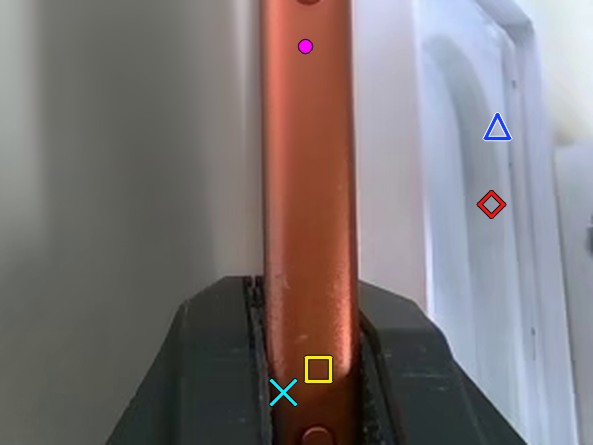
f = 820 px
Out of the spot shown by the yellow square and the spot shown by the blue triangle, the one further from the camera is the spot shown by the blue triangle.
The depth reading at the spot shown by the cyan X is 0.073 metres.
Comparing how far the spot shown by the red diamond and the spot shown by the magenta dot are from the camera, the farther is the spot shown by the red diamond.
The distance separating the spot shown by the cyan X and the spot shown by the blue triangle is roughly 0.193 metres.
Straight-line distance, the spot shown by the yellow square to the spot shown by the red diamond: 0.179 metres.
